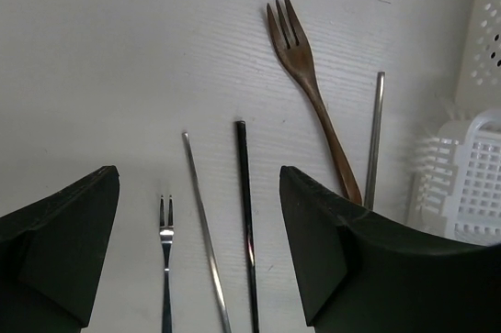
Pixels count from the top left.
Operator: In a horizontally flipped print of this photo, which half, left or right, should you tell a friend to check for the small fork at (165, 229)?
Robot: Right.
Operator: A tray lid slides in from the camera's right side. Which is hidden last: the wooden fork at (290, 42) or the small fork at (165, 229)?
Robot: The small fork.
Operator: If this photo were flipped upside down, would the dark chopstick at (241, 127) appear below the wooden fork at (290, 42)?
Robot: No.
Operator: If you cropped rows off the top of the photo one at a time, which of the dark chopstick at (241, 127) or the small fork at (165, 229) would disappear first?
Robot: The dark chopstick.
